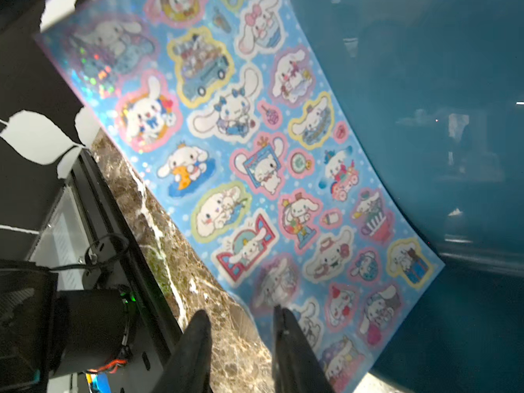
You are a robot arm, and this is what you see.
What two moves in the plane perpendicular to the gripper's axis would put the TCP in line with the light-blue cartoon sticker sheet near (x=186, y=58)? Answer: left: 1.9 centimetres and up: 7.9 centimetres
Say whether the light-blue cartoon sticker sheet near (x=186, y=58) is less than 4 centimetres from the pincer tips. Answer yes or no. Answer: no
